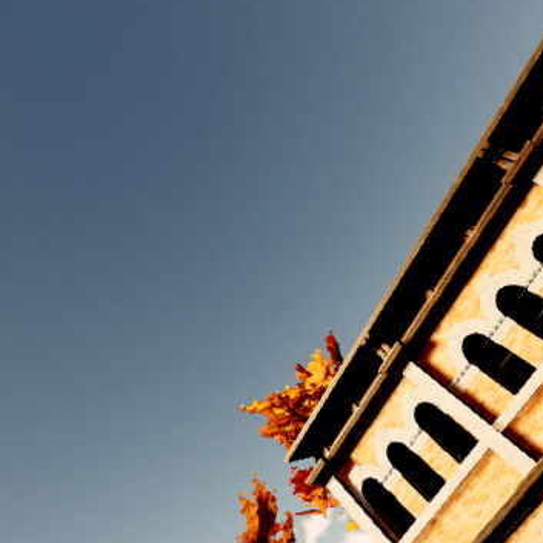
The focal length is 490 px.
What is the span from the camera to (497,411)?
8.43 meters

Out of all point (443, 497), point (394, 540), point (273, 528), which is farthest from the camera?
point (273, 528)

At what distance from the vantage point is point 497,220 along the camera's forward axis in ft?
28.5

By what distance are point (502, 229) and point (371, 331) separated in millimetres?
2883

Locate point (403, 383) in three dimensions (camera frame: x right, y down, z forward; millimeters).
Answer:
(2460, 2154, 9566)

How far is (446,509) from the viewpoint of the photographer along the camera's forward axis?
8.80 metres

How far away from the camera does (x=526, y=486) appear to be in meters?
7.73

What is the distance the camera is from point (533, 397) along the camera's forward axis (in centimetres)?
812

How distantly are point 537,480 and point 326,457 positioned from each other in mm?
3891

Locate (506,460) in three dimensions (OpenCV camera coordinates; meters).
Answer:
(3.67, 3.01, 8.11)

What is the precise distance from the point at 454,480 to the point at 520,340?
2.64m

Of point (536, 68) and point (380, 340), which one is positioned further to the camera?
point (380, 340)

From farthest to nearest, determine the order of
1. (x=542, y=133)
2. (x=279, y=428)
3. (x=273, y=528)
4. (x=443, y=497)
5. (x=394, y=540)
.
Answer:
1. (x=279, y=428)
2. (x=273, y=528)
3. (x=394, y=540)
4. (x=443, y=497)
5. (x=542, y=133)

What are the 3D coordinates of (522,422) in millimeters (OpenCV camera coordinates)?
(3923, 2413, 8175)

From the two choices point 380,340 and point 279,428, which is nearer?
point 380,340

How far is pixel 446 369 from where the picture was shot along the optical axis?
905 cm

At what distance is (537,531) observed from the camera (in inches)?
310

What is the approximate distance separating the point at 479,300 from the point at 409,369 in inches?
68.2

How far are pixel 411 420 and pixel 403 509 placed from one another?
5.75 ft

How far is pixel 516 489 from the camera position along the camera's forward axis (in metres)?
7.79

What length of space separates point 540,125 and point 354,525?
15.8 metres

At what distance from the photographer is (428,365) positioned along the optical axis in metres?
9.29
